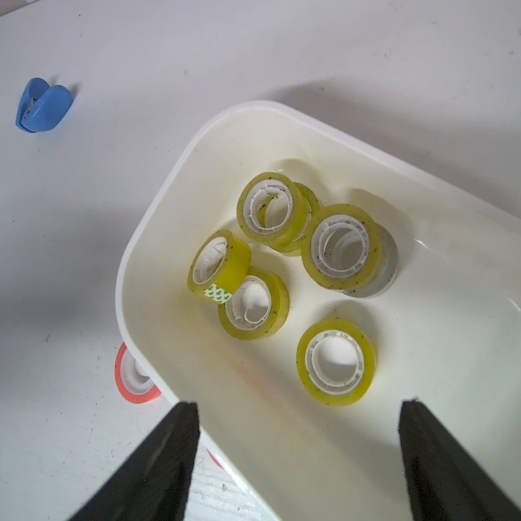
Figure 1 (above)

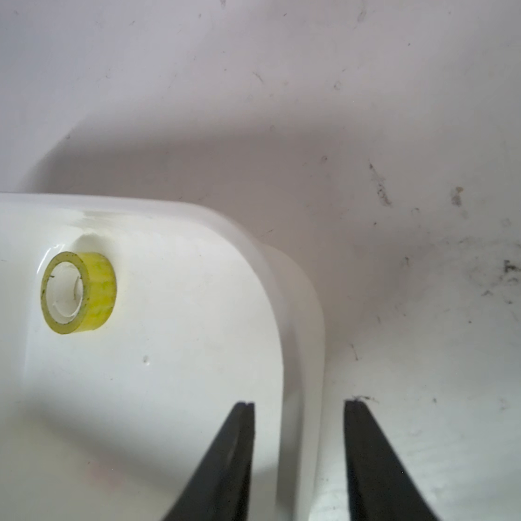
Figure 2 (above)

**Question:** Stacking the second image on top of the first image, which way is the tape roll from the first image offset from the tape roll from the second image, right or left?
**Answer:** right

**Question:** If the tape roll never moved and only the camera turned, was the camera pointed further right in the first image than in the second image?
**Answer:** no

